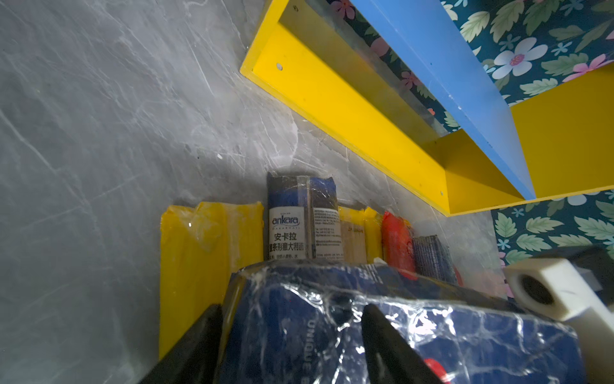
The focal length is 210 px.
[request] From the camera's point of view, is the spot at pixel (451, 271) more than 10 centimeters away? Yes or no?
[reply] Yes.
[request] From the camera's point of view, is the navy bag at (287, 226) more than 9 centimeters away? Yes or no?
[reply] Yes.
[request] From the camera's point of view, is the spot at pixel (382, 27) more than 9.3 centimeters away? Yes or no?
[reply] Yes.
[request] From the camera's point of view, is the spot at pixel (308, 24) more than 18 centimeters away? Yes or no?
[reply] Yes.
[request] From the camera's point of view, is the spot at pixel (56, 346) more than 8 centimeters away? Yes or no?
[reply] Yes.
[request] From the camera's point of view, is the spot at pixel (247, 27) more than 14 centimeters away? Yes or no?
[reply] Yes.
